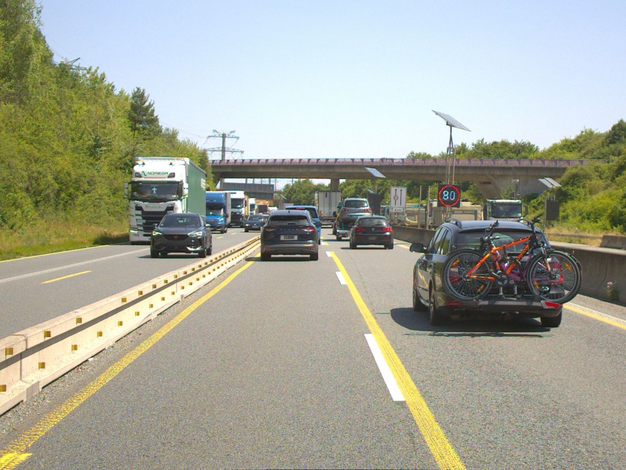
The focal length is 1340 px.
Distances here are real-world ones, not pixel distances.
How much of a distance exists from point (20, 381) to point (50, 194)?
56795 millimetres

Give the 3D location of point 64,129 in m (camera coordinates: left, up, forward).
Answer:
(12.75, 5.36, 68.90)

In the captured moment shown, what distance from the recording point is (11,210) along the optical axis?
55257 millimetres

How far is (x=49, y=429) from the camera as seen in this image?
9.30 meters

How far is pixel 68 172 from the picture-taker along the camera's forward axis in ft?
227

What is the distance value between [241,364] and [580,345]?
448cm

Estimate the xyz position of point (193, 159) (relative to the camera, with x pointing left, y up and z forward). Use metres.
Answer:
(5.80, 3.60, 65.03)

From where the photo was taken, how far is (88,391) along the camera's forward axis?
11241 millimetres

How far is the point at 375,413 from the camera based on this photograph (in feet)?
33.4

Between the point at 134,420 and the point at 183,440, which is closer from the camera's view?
the point at 183,440

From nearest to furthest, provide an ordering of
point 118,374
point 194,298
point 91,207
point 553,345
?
point 118,374, point 553,345, point 194,298, point 91,207

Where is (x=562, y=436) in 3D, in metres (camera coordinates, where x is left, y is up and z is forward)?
(-1.72, -1.39, 9.28)

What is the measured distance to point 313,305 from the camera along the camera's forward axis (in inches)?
852

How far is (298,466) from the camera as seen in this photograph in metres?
8.07

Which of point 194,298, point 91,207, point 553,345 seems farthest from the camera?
point 91,207

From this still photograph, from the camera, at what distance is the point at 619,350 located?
49.5 feet

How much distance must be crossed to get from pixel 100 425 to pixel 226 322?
8682mm

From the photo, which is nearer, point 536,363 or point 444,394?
point 444,394

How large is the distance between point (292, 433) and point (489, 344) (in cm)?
677

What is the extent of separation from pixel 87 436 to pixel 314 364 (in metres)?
4.44

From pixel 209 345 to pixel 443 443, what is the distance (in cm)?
666

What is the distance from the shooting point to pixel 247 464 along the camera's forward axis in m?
8.04

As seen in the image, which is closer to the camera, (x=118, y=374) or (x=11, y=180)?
(x=118, y=374)
